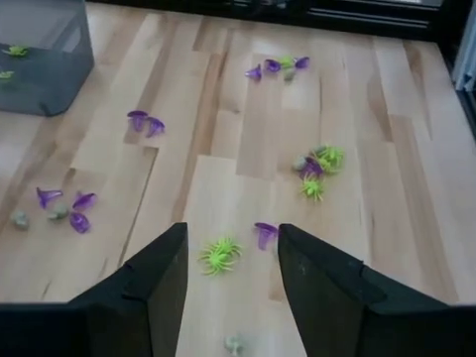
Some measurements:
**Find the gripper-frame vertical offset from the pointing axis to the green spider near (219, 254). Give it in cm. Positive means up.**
-10.3

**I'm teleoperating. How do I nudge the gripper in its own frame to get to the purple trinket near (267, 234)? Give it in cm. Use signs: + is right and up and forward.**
4.8, -9.5, 17.2

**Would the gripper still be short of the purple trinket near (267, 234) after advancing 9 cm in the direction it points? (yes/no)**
Yes.

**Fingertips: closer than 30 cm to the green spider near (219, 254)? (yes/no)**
Yes.

